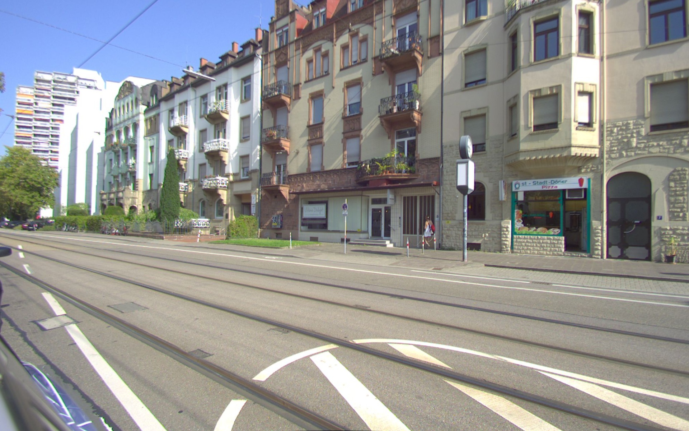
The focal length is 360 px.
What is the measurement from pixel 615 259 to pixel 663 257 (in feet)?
5.05

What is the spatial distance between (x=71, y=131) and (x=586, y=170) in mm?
92479

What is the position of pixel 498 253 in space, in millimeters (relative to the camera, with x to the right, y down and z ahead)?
(7932, 1882, 17855)

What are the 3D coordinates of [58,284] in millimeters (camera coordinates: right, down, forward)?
(-6363, 1542, 8110)

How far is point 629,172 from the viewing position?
49.0ft

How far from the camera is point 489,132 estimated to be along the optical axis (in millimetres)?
18406

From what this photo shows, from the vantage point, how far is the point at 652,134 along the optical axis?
14.4 metres

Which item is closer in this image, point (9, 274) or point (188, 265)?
point (9, 274)

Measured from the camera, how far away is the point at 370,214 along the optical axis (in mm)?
23832

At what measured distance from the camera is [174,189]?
30.4 meters

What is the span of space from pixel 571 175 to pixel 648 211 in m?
3.05

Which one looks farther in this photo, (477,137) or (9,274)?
(477,137)

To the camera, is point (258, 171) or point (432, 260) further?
point (258, 171)

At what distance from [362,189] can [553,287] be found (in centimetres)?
1358

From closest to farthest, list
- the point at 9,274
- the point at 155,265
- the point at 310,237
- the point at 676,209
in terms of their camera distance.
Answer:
the point at 9,274
the point at 155,265
the point at 676,209
the point at 310,237

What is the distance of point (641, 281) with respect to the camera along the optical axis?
36.0 feet

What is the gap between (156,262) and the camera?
1325 cm

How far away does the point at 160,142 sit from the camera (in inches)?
1698

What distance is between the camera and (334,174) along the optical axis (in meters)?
25.2

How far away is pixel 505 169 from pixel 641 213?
5.56 metres

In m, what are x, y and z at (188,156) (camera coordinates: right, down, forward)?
(-16.09, -5.99, 38.27)

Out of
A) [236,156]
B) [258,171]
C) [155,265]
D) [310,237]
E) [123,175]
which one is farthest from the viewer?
[123,175]

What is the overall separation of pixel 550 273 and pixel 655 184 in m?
6.35
